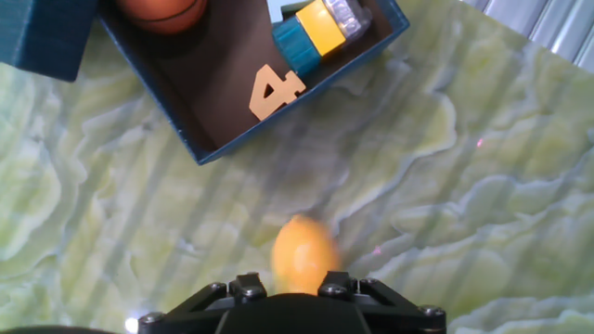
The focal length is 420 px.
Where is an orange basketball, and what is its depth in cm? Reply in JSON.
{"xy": [163, 17], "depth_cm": 25.9}
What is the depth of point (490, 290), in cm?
32.2
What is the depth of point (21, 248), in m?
0.317
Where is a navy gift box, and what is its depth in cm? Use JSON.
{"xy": [197, 66], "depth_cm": 30.6}
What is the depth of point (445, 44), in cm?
30.8
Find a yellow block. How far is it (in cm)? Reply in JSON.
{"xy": [314, 17], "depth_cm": 27.6}
